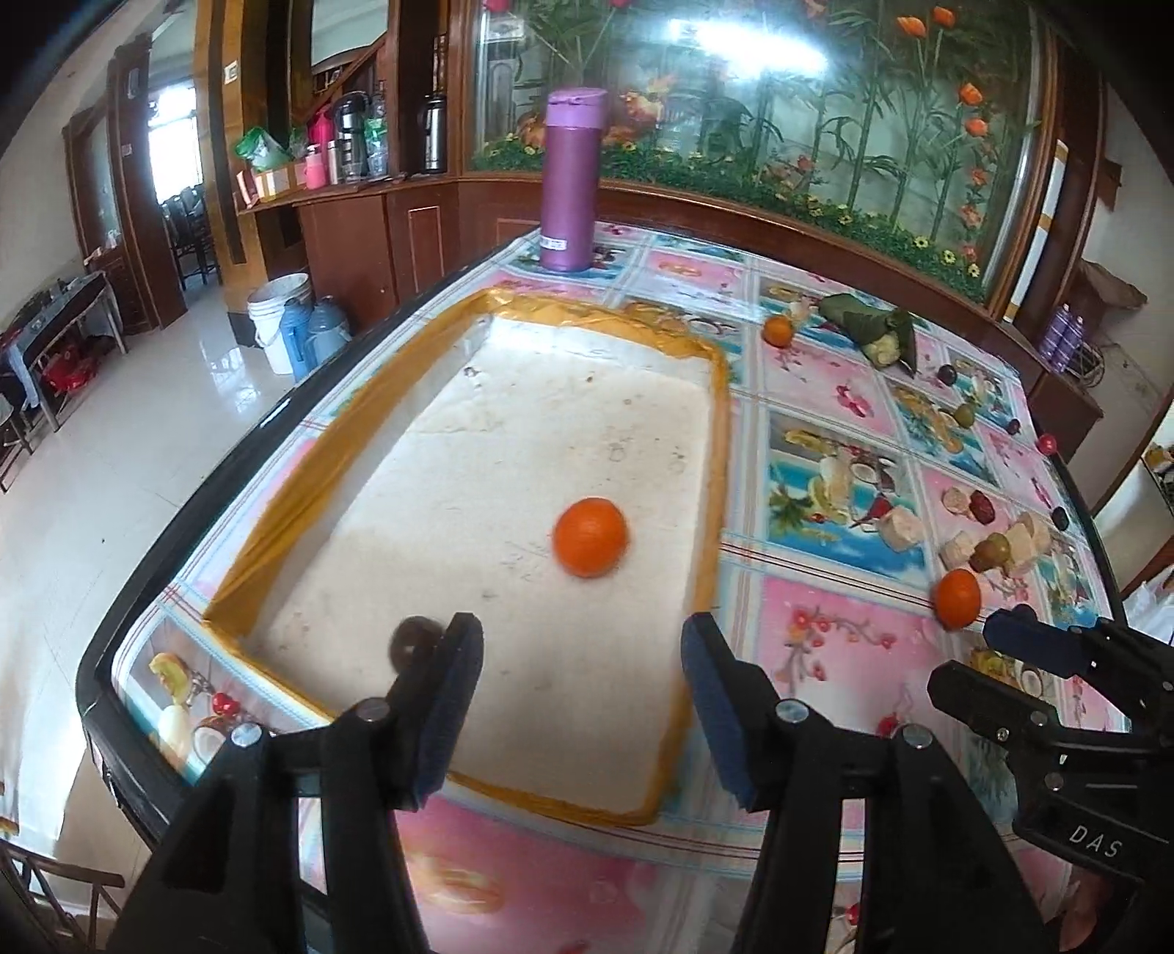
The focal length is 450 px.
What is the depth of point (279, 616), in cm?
17.6
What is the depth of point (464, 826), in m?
0.130
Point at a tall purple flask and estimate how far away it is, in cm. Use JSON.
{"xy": [577, 210], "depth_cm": 41.2}
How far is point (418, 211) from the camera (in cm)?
114.5
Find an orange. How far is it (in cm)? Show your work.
Pixel: (593, 528)
Opposite edges: (562, 566), (618, 510)
Size in pixels = √((618 - 562)² + (566 - 510)²) = 79 px
Actual size ≈ 3.4 cm
Distance = focal length · actual size / size in pixels = 450 · 3.4 / 79 = 19.4 cm
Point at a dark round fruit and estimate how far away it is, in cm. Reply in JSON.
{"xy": [413, 641], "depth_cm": 15.8}
